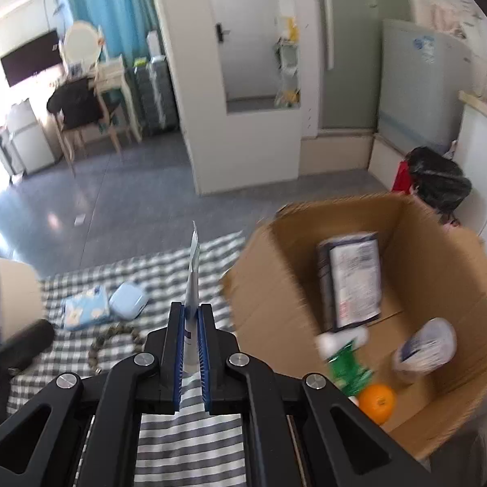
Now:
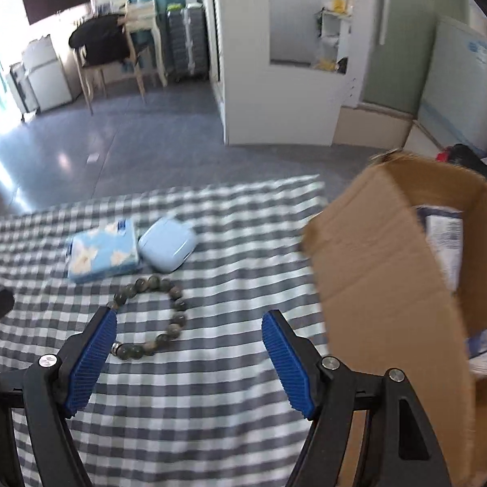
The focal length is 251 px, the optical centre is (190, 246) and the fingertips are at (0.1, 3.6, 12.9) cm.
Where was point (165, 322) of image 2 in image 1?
[129, 353]
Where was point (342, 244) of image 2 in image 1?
[245, 288]
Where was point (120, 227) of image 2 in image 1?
[96, 292]
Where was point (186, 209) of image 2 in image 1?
[141, 275]
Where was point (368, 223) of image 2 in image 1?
[258, 270]
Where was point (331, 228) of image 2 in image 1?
[239, 277]
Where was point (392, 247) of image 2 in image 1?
[270, 287]
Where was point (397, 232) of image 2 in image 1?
[272, 276]
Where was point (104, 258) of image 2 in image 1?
[87, 314]
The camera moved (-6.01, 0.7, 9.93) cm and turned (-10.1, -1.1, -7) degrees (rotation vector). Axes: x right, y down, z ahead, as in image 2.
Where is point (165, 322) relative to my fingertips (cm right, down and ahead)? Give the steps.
Match in image 1: (129, 353)
Lens distortion: too large to triangulate
Depth ≈ 20.0 cm
Right of the camera ≈ -2.1 cm
Down from the camera ≈ 6.3 cm
Offset = (right, down, depth) − fingertips = (-2.1, 6.3, 20.0) − (0.1, 3.6, 12.9) = (-2.2, 2.7, 7.1) cm
Between the fingers? no
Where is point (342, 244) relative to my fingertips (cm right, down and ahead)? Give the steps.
Match in image 1: (245, 288)
Lens distortion: too large to triangulate
Depth ≈ 17.5 cm
Right of the camera ≈ 12.2 cm
Down from the camera ≈ -0.1 cm
Offset = (right, down, depth) − fingertips = (12.2, -0.1, 17.5) − (0.1, 3.6, 12.9) = (12.1, -3.7, 4.6) cm
Between the fingers? no
